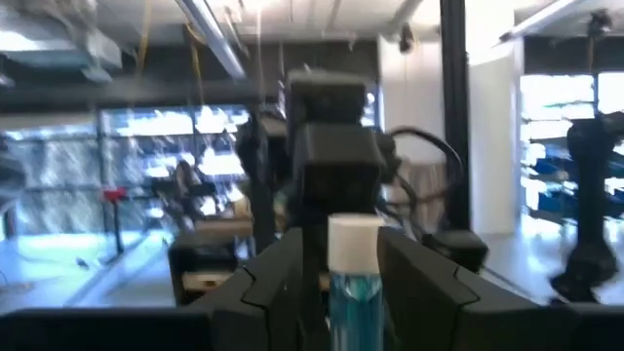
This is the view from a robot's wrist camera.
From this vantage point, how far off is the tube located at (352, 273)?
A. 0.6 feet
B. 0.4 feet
B.
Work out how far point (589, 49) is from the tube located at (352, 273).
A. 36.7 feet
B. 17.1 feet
B.
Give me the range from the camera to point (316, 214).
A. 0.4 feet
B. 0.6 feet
B.
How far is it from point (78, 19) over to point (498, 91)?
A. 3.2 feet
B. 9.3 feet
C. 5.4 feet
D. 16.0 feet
D.
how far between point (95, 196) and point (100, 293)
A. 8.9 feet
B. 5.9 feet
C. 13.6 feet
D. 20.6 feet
B.
